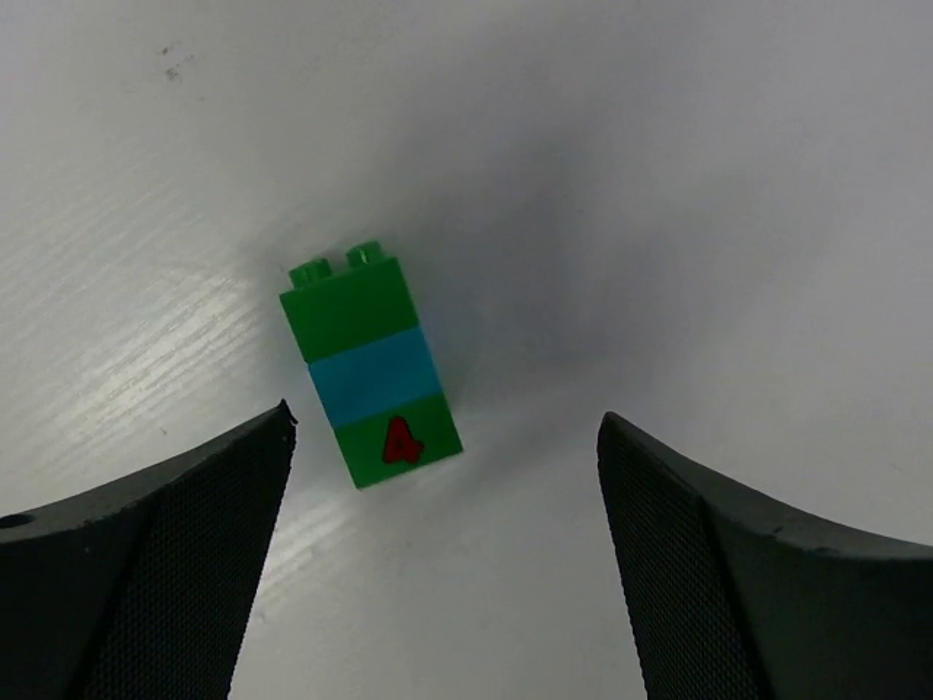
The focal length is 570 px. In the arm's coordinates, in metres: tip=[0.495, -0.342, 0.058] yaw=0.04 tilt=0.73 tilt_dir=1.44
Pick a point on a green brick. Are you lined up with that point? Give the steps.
Green brick: pixel (344, 309)
Going straight down, the gripper lands at: (439, 415)
Error right in the image: about -0.024 m
Error up in the image: about 0.029 m
Image right, in the arm's axes = (cos(yaw), sin(yaw)) = (cos(0.04), sin(0.04)) = (0.999, 0.040)
Image up, in the arm's axes = (-sin(yaw), cos(yaw)) = (-0.040, 0.999)
Move = error right * image right + error up * image up = -0.024 * (0.999, 0.040) + 0.029 * (-0.040, 0.999) = (-0.025, 0.028) m
Goal = tip + move = (0.495, -0.342) + (-0.025, 0.028) = (0.470, -0.314) m
Distance to move = sqrt((-0.025)^2 + 0.028^2) = 0.038 m
Lined up (within 0.02 m)? 0.038 >= 0.02, so no
